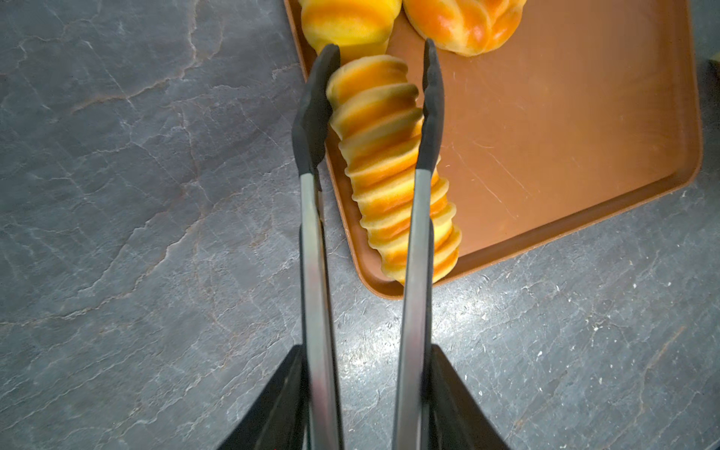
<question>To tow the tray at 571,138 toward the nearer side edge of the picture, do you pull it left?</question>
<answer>No.</answer>
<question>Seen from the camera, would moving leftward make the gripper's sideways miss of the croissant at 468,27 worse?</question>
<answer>Yes.</answer>
